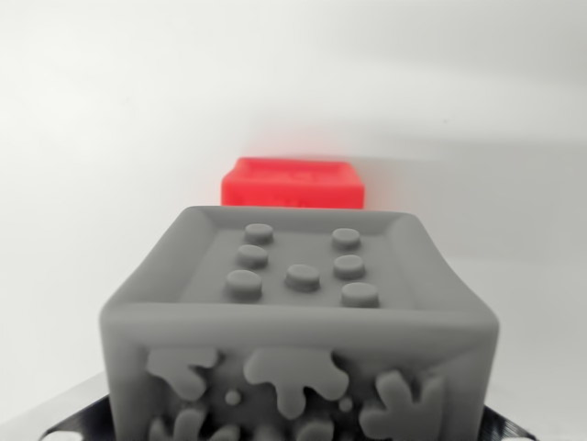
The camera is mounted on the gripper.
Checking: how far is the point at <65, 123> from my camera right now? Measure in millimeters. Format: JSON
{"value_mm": 217}
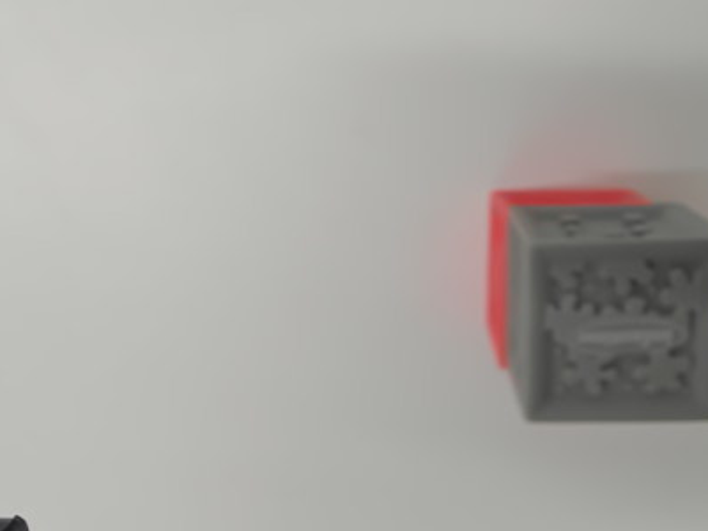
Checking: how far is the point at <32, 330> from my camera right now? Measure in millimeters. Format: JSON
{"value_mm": 367}
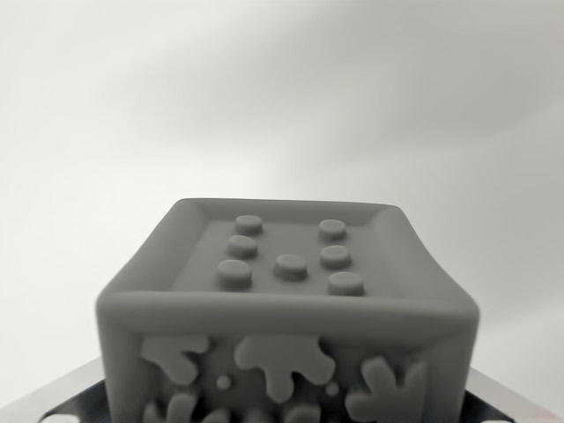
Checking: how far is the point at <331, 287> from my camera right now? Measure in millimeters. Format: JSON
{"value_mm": 74}
